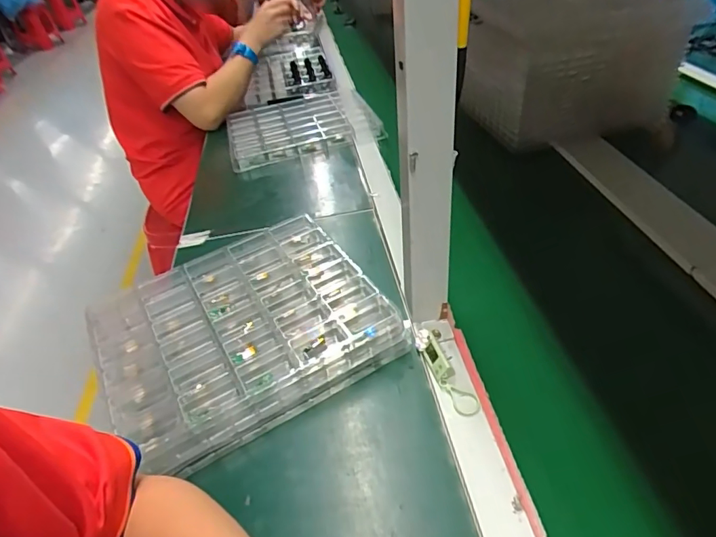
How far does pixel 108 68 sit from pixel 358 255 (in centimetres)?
72.2

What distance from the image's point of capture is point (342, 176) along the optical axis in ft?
2.668

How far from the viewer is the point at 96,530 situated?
28.3 centimetres

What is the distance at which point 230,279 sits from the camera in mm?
577

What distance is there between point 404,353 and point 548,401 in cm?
32.0

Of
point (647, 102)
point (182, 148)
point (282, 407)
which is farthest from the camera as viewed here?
point (182, 148)

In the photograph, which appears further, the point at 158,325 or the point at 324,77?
the point at 324,77

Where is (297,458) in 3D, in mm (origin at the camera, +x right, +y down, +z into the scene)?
(-54, 172, 431)

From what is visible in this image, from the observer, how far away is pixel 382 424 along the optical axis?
45.3 centimetres

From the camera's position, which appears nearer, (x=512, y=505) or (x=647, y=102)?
(x=512, y=505)

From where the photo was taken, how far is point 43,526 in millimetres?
247

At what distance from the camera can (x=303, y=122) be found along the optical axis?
3.107ft

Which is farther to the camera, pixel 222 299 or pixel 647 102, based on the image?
pixel 647 102

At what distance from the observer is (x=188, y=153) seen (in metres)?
1.084

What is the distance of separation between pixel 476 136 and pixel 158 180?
2.367 feet

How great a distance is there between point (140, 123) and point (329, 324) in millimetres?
817

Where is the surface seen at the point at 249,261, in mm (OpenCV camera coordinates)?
(-136, -9, 596)

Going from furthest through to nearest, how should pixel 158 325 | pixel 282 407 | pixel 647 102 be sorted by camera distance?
1. pixel 647 102
2. pixel 158 325
3. pixel 282 407

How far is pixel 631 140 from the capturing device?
89.2cm

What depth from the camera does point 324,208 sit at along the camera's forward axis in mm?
738

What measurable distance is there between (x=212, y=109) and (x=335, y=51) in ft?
1.779

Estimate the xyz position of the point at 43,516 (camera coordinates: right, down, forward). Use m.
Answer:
(-0.163, 0.128, 0.246)

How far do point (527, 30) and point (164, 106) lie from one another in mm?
719
